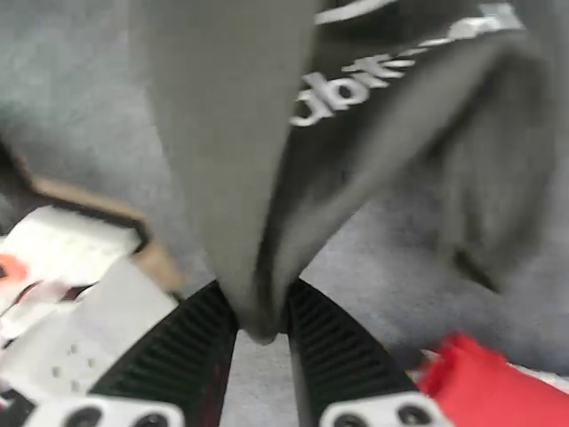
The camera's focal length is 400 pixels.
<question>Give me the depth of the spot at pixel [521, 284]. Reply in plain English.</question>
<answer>The depth of the spot at pixel [521, 284] is 21.6 cm.</answer>
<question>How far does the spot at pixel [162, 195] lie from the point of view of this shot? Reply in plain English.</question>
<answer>From where the picture was taken, the spot at pixel [162, 195] is about 21.0 cm away.</answer>
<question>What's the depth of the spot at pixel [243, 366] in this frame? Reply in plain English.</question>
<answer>In camera coordinates, the spot at pixel [243, 366] has a depth of 26.9 cm.</answer>
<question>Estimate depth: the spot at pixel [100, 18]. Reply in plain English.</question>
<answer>The depth of the spot at pixel [100, 18] is 17.1 cm.</answer>
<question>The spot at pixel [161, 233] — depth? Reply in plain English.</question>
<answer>The spot at pixel [161, 233] appears at a camera distance of 22.2 cm.</answer>
